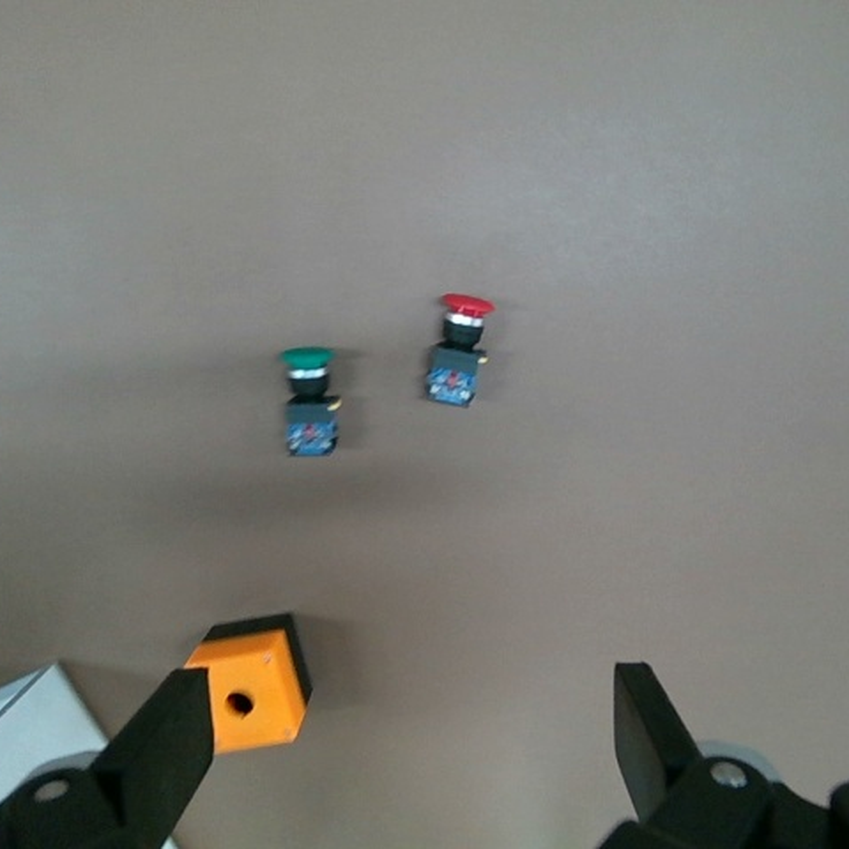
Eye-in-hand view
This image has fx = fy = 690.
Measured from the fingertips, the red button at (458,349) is 36.6 centimetres away.
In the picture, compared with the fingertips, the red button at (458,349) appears higher.
